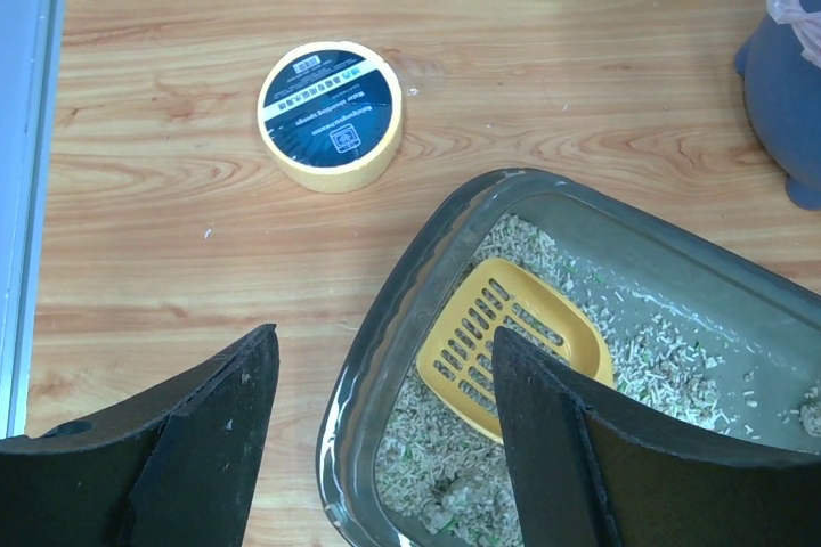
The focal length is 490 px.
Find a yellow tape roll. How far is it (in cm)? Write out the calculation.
Position in the image: (330, 114)
Edges: (329, 41), (329, 192)
Size in the image = 192 − 41 = 151 px
Real size ≈ 11.2 cm
Depth = focal length × real size ÷ size in the image = 490 × 11.2 ÷ 151 = 36.3 cm
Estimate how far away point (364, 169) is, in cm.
35.5
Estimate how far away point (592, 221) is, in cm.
27.8
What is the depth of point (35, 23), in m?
0.44
